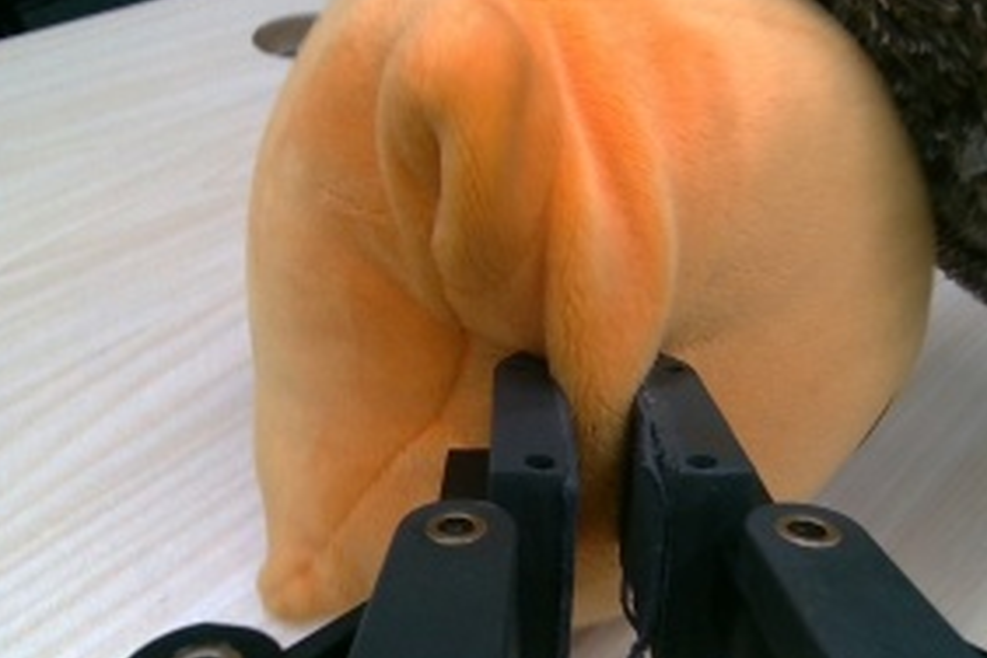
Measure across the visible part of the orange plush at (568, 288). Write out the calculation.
Actual size ≈ 12.6 cm
Endpoints: (250, 288), (929, 288)
Apparent size = 929 - 250 = 679 px
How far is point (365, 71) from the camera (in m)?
0.09
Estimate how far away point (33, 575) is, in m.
0.17
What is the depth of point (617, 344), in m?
0.09
